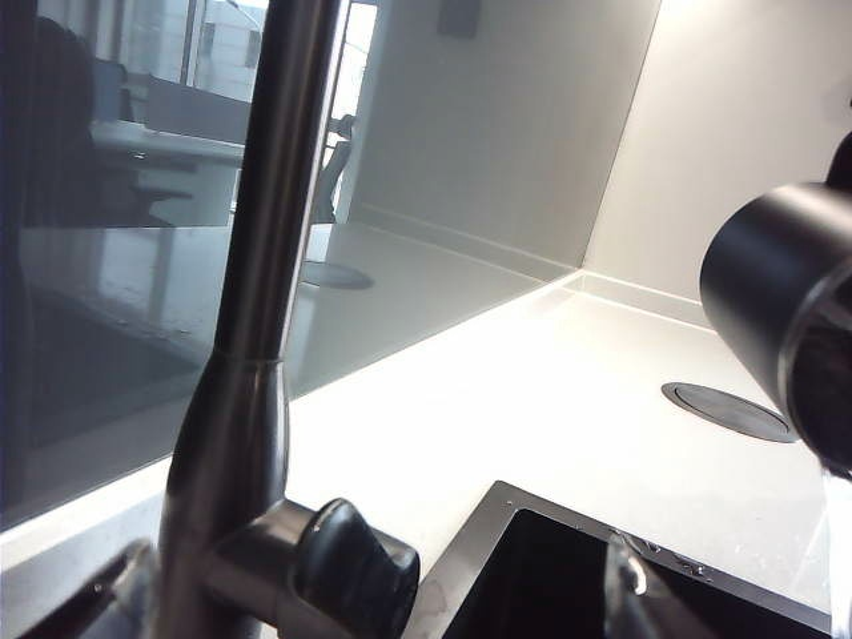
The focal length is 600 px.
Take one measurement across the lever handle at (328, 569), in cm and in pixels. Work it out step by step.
True size: about 6.9 cm
Endpoints: (209, 569), (418, 569)
Size in pixels = 418 - 209 = 209 px
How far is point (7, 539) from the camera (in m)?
0.224
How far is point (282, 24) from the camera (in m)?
0.174
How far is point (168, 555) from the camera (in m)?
0.209
